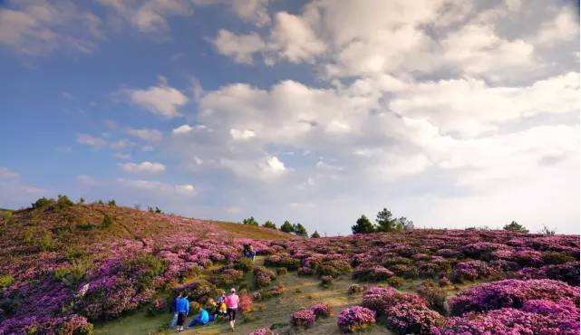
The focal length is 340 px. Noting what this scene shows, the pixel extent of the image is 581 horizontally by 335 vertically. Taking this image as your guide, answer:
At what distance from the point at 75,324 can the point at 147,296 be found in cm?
445

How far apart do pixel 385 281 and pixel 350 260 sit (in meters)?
6.27

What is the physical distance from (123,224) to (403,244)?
3737 centimetres

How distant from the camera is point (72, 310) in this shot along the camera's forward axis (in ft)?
78.2

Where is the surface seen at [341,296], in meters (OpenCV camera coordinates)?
(3.29, 8.36, 22.23)

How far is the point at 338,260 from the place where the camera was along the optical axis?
98.9 feet

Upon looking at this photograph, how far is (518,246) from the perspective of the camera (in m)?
29.8

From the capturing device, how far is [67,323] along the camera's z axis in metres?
21.5

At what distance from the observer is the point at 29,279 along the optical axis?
30938 mm

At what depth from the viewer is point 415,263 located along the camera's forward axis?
27141mm

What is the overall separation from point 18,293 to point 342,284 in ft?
88.1

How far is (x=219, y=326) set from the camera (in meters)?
20.4

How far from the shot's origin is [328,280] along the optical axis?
2502 cm

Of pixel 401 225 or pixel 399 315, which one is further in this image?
pixel 401 225

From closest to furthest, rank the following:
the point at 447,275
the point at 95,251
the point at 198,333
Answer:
the point at 198,333, the point at 447,275, the point at 95,251

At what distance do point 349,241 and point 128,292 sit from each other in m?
26.2

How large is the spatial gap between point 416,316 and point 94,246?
115ft

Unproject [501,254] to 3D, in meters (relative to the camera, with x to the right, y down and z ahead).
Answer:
(16.35, 6.77, 26.58)

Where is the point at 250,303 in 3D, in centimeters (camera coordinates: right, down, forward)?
(-258, 883, 2223)

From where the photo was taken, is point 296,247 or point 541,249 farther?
point 296,247

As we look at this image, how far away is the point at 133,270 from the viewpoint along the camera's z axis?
1111 inches

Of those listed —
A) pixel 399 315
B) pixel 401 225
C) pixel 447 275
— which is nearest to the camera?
pixel 399 315

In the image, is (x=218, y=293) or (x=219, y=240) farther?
(x=219, y=240)
